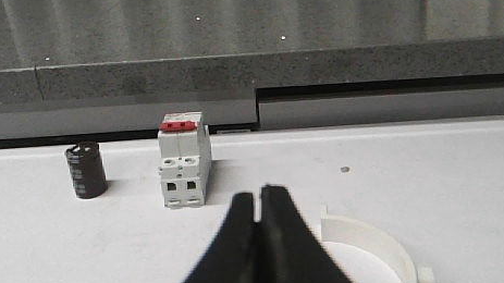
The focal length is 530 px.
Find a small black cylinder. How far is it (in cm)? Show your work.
Pixel: (86, 170)
Edge pixels: (80, 142), (92, 198)
Size in pixels = sqrt((92 - 80)^2 + (198 - 142)^2) = 57 px
Physical size: about 5.4 cm
Distance = focal length * physical size / size in pixels = 530 * 5.4 / 57 = 50.2 cm
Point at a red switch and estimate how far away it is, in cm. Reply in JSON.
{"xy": [181, 126], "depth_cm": 47.4}
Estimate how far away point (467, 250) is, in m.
0.399
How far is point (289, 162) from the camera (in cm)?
53.7
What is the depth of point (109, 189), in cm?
52.1
